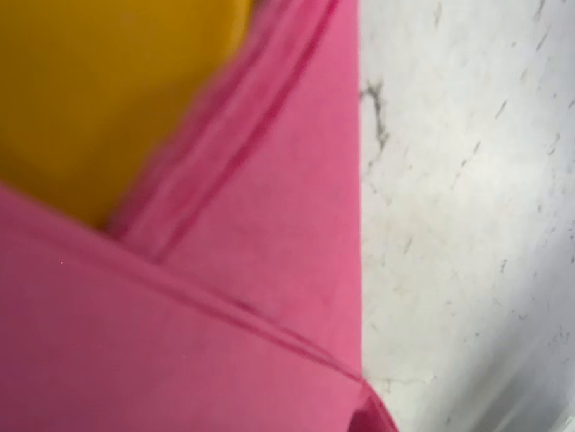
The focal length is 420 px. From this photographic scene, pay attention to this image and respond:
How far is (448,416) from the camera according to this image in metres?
0.11

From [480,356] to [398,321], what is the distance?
1.59 inches

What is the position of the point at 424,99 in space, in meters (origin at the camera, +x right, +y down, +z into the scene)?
(0.025, -0.019, 0.074)

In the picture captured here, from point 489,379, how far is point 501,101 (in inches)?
2.97

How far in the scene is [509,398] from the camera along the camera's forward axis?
0.412 feet

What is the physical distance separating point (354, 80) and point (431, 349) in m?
0.06

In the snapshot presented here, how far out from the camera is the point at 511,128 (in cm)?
8.9

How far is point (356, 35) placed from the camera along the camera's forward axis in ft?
0.21

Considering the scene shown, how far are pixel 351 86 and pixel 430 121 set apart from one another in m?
0.02

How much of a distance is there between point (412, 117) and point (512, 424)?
0.12 m

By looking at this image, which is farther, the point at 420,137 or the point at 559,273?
the point at 559,273

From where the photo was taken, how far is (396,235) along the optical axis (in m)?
0.08

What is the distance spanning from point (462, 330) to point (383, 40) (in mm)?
68

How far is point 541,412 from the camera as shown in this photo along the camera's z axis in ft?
0.47

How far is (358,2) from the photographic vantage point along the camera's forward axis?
0.06 metres

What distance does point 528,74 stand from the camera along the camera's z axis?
8.7 cm

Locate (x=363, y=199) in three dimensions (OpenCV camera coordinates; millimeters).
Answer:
(13, -2, 73)

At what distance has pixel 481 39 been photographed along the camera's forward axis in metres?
0.08

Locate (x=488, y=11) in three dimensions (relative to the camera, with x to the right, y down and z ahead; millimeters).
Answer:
(37, -35, 77)
